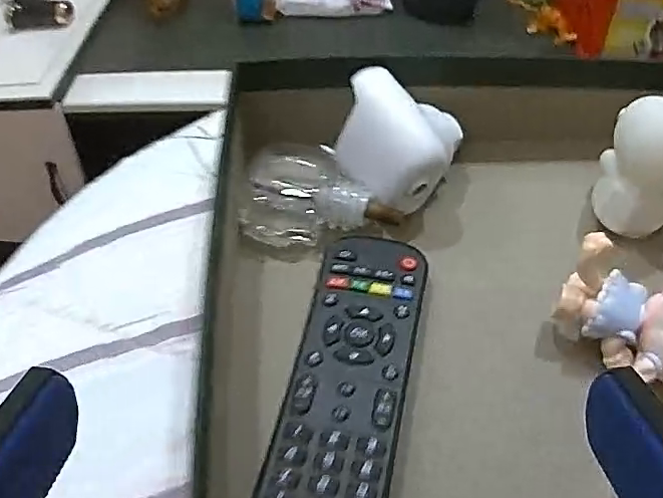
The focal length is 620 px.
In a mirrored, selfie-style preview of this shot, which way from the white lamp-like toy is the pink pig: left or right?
Left.
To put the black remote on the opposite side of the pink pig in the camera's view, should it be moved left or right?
Right.
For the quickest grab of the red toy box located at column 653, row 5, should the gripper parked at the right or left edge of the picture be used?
Right.
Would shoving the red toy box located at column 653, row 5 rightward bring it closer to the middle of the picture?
No.
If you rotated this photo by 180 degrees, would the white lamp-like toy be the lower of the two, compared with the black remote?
Yes.
